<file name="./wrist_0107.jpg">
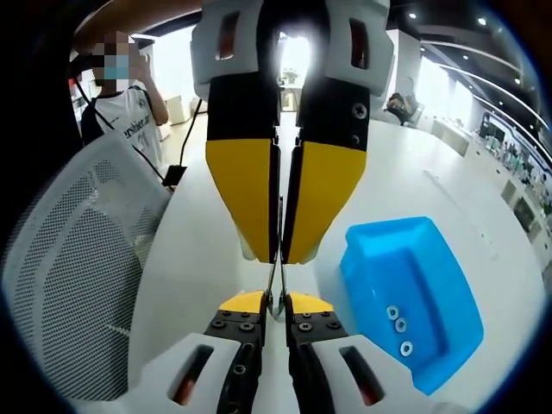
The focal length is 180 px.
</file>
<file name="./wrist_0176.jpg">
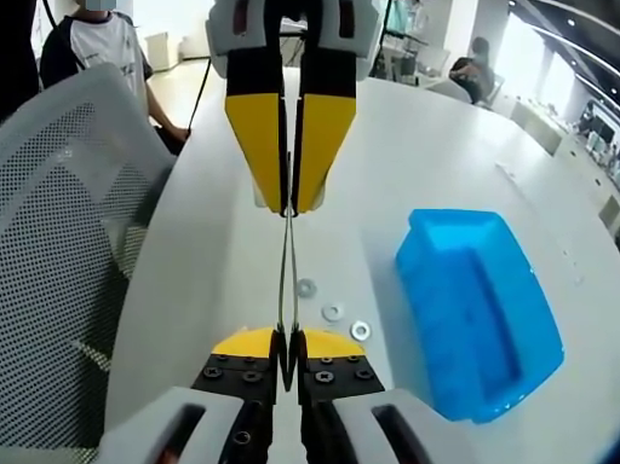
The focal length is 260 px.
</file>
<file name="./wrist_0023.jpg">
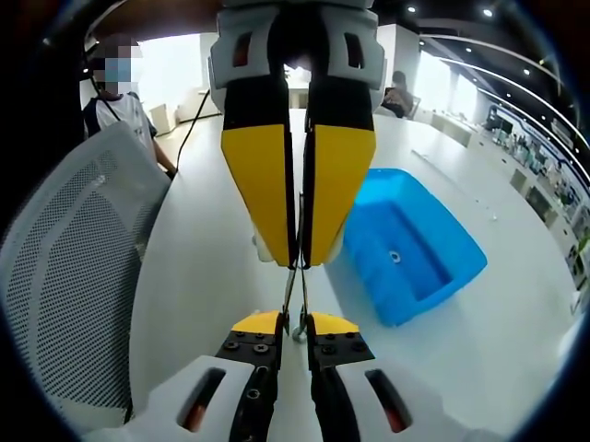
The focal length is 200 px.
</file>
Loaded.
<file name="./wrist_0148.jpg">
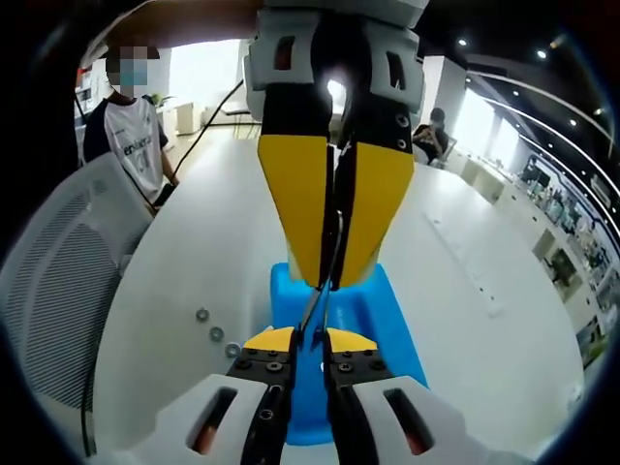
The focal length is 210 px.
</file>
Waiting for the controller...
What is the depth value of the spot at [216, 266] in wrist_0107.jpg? ~18.2 cm
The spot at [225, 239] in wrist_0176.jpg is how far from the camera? ~21.4 cm
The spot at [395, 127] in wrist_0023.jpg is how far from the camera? ~62.9 cm
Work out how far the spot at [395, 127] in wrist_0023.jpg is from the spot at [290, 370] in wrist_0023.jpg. ~81.4 cm
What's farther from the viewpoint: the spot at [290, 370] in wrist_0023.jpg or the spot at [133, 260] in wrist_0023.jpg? the spot at [133, 260] in wrist_0023.jpg
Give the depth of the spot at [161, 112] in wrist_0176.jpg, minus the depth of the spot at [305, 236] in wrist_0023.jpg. 65.9 cm
